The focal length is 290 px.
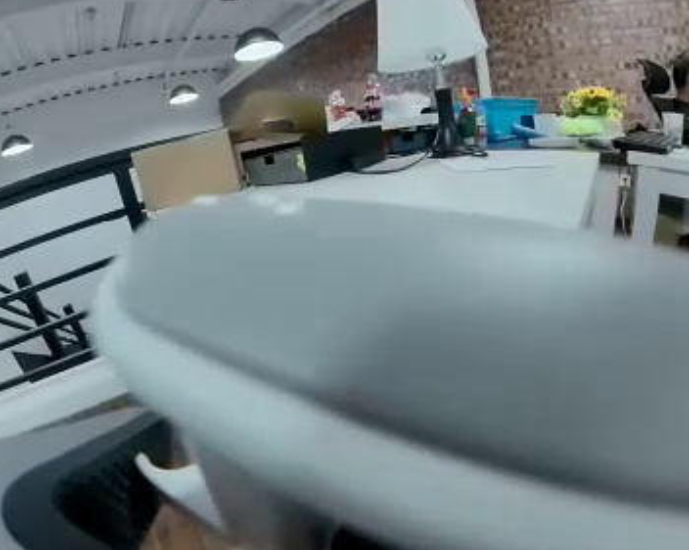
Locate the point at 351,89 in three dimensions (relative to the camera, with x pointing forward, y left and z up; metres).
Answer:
(3.552, -0.207, 2.382)

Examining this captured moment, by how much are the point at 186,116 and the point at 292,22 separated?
10.364 feet

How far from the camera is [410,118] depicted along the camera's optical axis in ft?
2.879

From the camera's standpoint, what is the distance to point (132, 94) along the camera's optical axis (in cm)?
432.2

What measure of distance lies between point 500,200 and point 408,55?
0.440m

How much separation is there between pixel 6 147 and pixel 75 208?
1.992 m

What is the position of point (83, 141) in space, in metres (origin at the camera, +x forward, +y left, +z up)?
(3.867, 4.799, 2.648)

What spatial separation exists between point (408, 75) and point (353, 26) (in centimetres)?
99.3

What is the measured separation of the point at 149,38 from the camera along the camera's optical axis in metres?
2.959

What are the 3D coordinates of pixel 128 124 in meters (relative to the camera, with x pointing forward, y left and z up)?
(4.431, 4.128, 3.122)

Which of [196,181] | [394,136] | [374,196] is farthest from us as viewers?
[394,136]

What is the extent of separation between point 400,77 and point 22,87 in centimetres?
497.5

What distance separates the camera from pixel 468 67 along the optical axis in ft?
8.399

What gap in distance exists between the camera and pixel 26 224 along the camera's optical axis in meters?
3.404

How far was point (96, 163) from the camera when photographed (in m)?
0.802

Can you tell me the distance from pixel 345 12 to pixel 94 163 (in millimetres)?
3748

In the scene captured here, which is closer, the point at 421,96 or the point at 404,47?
the point at 404,47

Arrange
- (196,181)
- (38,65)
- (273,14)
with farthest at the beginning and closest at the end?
(273,14) > (38,65) > (196,181)

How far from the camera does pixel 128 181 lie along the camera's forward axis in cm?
91.6

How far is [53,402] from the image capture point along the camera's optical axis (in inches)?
31.83

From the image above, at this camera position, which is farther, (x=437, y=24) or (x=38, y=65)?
(x=38, y=65)

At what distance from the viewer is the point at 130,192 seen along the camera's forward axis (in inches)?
36.75

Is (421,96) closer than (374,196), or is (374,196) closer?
(374,196)
